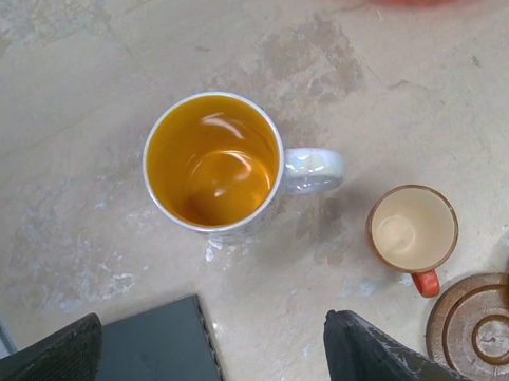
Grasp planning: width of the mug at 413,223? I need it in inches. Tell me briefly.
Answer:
The true width of the mug at 413,223 is 2.5 in.
